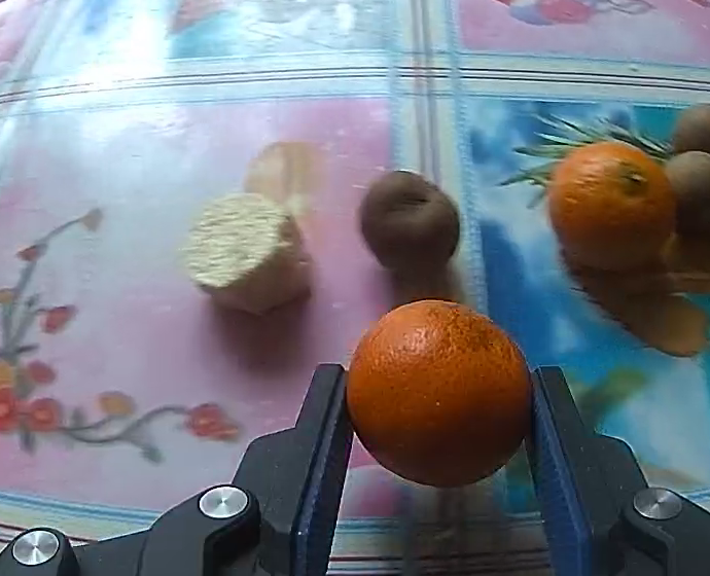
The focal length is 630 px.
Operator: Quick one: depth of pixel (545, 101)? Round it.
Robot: Looking through the camera, pixel (545, 101) is about 19 cm away.
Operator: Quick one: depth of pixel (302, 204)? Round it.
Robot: Looking through the camera, pixel (302, 204) is about 17 cm away.
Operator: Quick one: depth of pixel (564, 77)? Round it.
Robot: Looking through the camera, pixel (564, 77) is about 19 cm away.
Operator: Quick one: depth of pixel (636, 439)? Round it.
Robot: Looking through the camera, pixel (636, 439) is about 14 cm away.
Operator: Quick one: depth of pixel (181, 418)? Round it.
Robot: Looking through the camera, pixel (181, 418) is about 15 cm away.
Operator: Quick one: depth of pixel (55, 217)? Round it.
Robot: Looking through the camera, pixel (55, 217) is about 17 cm away.
